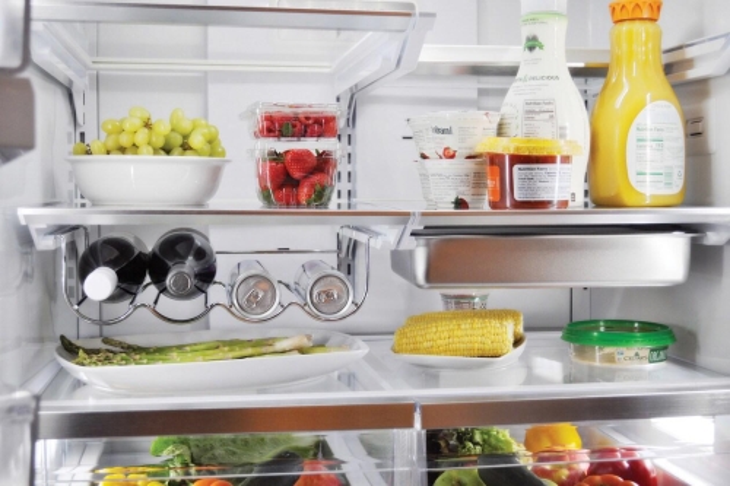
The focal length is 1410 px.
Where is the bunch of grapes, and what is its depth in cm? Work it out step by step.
Location: (155, 136)
Opposite edges: (73, 146), (218, 136)
Apparent size = √((218 − 73)² + (146 − 136)²) = 145 px
Actual size ≈ 16.5 cm
Distance = focal length × actual size ÷ apparent size = 1410 × 16.5 ÷ 145 = 160.4 cm
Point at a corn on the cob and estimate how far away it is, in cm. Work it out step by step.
Location: (459, 333)
Opposite edges: (394, 337), (520, 329)
Apparent size = √((520 − 394)² + (337 − 329)²) = 126 px
Actual size ≈ 14.4 cm
Distance = focal length × actual size ÷ apparent size = 1410 × 14.4 ÷ 126 = 161.1 cm
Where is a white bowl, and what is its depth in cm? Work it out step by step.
Location: (146, 180)
Opposite edges: (75, 178), (219, 180)
Apparent size = √((219 − 75)² + (180 − 178)²) = 144 px
Actual size ≈ 16.0 cm
Distance = focal length × actual size ÷ apparent size = 1410 × 16.0 ÷ 144 = 156.7 cm
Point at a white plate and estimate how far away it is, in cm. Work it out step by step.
Location: (216, 369)
Opposite edges: (67, 369), (365, 352)
Apparent size = √((365 − 67)² + (369 − 352)²) = 298 px
Actual size ≈ 32.3 cm
Distance = focal length × actual size ÷ apparent size = 1410 × 32.3 ÷ 298 = 152.8 cm
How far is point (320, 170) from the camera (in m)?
1.571
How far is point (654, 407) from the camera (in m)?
1.526
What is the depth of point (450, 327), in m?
1.614
